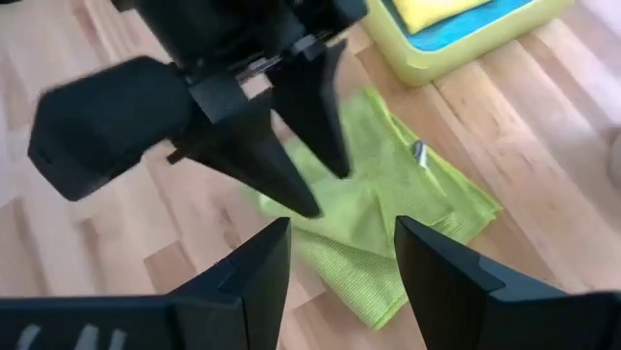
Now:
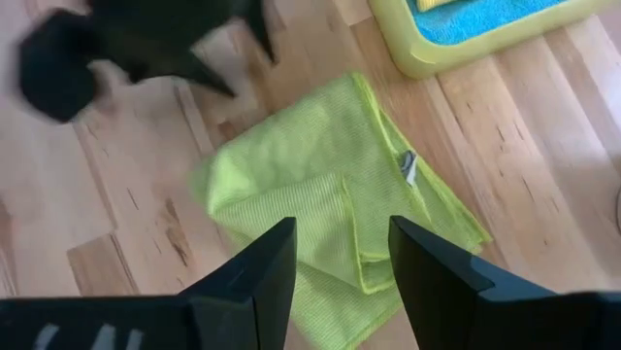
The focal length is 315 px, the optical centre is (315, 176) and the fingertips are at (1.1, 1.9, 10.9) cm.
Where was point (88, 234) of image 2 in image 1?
[160, 245]
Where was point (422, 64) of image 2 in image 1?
[418, 71]
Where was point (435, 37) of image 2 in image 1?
[425, 48]
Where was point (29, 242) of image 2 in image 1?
[114, 255]
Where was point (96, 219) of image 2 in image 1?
[165, 231]
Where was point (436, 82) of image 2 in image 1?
[433, 87]
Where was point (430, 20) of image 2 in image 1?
[420, 39]
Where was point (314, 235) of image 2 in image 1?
[348, 218]
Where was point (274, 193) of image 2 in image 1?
[312, 187]
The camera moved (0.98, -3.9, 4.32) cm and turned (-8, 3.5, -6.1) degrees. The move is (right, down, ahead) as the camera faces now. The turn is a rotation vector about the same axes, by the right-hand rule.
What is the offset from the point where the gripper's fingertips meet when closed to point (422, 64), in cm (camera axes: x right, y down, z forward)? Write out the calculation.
In image 1: (418, 71)
Lens distortion: small
With the camera's turn undone = (418, 71) rotated by (8, -3.5, 6.1) degrees = (415, 33)
Disparity in y = 33 − 64 = -31 px
Pixels from centre = 33 − 176 = -143 px
Depth = (focal length × move down − pixels from centre × move ahead) ÷ disparity = (315 × (-3.9) − (-143) × 4.32) ÷ (-31) = (-1228.5 − (-617.76)) ÷ (-31) = -610.74 ÷ (-31) = 19.7 cm
Right of the camera = (x − centre x) × depth ÷ focal length = (422 − 315) × 19.7 ÷ 315 = 6.7 cm
Down from the camera = (y − centre y) × depth ÷ focal length = (64 − 176) × 19.7 ÷ 315 = -7.0 cm
From the fingertips = (right, down, depth) − fingertips = (6.7, -7.0, 19.7) − (1.1, 1.9, 10.9) = (5.6, -8.9, 8.8) cm
Would closing now pinch that exact spot? no
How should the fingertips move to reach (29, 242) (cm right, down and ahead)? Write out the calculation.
In image 1: (114, 255)
Lens distortion: small
With the camera's turn undone = (114, 255) rotated by (8, -3.5, 6.1) degrees = (85, 189)
Disparity in x = 85 − 29 = 56 px
Pixels from centre = 85 − 315 = -230 px
Depth = (focal length × move right − pixels from centre × move ahead) ÷ disparity = (315 × 0.98 − (-230) × 4.32) ÷ 56 = (308.7 − (-993.6)) ÷ 56 = 1302.3 ÷ 56 = 23.3 cm
Right of the camera ≈ -21.4 cm
Down from the camera ≈ 5.0 cm
From the fingertips = (right, down, depth) − fingertips = (-21.4, 5.0, 23.3) − (1.1, 1.9, 10.9) = (-22.5, 3.1, 12.4) cm
Would closing now pinch that exact spot? no
